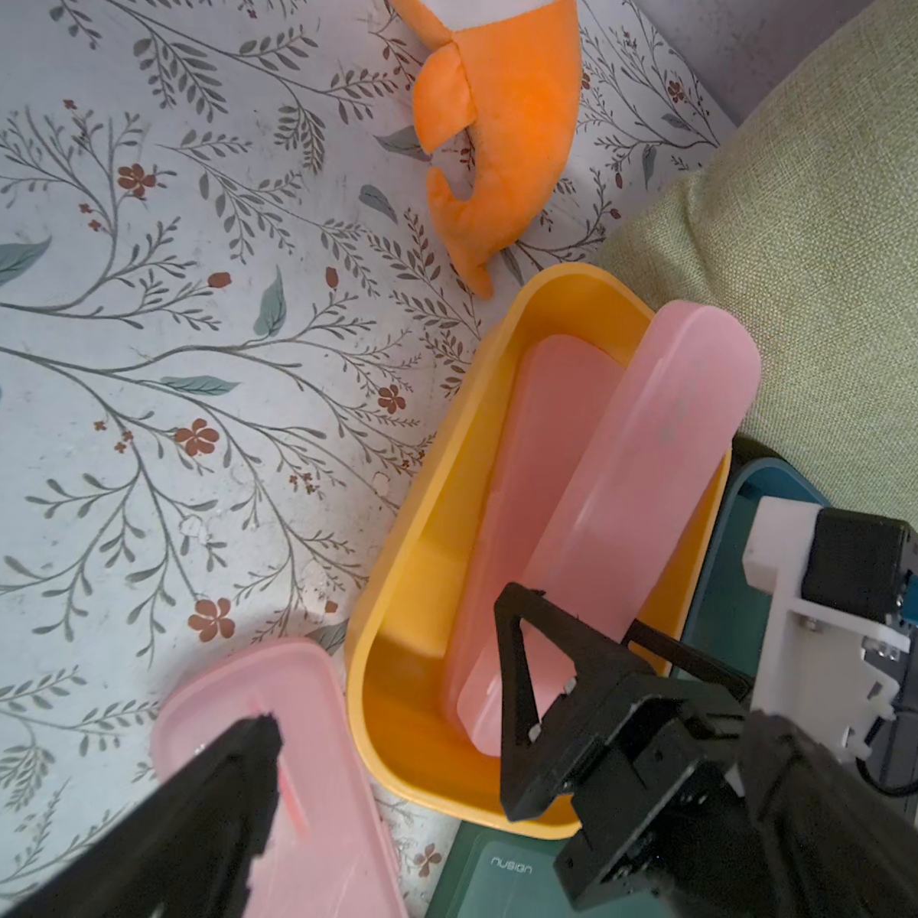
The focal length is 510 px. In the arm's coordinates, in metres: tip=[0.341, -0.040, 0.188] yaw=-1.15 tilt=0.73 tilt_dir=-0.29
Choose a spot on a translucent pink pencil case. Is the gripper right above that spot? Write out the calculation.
Translucent pink pencil case: pixel (691, 380)
Where the gripper would land: (371, 613)
Gap right in the image ~ 0.121 m
Gap up in the image ~ 0.087 m
Image right, in the arm's axes = (cos(yaw), sin(yaw)) = (cos(-1.15), sin(-1.15)) = (0.408, -0.913)
Image up, in the arm's axes = (-sin(yaw), cos(yaw)) = (0.913, 0.408)
Move = gap right * image right + gap up * image up = 0.121 * (0.408, -0.913) + 0.087 * (0.913, 0.408) = (0.129, -0.075) m
Goal = tip + move = (0.341, -0.040) + (0.129, -0.075) = (0.470, -0.115) m
Length of the move = sqrt(0.129**2 + (-0.075)**2) = 0.149 m
Lined up (within 0.02 m)? 0.149 >= 0.02, so no
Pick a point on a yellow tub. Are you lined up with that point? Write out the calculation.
Yellow tub: pixel (420, 753)
Where the gripper would land: (371, 613)
Gap right in the image ~ 0.027 m
Gap up in the image ~ -0.065 m
Image right, in the arm's axes = (cos(yaw), sin(yaw)) = (cos(-1.15), sin(-1.15)) = (0.408, -0.913)
Image up, in the arm's axes = (-sin(yaw), cos(yaw)) = (0.913, 0.408)
Move = gap right * image right + gap up * image up = 0.027 * (0.408, -0.913) + (-0.065) * (0.913, 0.408) = (-0.048, -0.051) m
Goal = tip + move = (0.341, -0.040) + (-0.048, -0.051) = (0.293, -0.091) m
Length of the move = sqrt((-0.048)**2 + (-0.051)**2) = 0.070 m
Lined up (within 0.02 m)? 0.070 >= 0.02, so no
